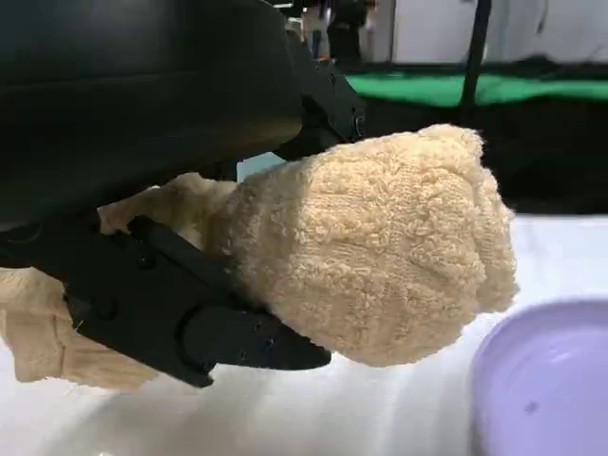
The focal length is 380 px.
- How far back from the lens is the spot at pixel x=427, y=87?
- 33.0 in.
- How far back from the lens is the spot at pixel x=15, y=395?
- 8.1 in.
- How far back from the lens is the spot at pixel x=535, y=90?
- 27.1 in.
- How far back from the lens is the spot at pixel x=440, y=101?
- 32.6 in.
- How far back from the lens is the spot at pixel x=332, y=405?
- 7.5 in.
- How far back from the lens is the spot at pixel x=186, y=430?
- 7.2 in.
